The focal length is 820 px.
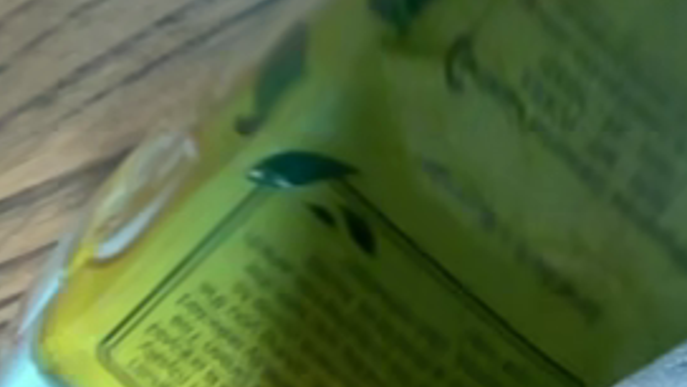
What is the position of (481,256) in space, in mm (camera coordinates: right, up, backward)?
(10, -5, -67)

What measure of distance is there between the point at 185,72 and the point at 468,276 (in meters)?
0.073

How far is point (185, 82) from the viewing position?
0.416ft

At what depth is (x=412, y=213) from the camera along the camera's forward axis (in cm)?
6.5

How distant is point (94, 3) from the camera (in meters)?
0.126

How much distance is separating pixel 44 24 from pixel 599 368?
3.88 inches

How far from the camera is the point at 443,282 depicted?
0.221 feet

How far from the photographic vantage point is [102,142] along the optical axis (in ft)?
0.433

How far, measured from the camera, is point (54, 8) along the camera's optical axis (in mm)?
127

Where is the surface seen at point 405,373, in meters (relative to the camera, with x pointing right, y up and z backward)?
(0.005, -0.014, -0.071)

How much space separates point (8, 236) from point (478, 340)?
0.099 m

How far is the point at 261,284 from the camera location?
0.222ft

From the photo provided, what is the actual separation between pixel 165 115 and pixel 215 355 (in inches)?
2.63

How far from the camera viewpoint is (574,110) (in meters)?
0.063

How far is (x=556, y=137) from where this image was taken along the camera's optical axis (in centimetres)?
6.4

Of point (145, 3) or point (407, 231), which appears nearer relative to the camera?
point (407, 231)

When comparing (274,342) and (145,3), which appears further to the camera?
(145,3)

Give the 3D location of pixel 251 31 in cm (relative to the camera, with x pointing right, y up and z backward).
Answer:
(-1.4, 2.5, -12.3)
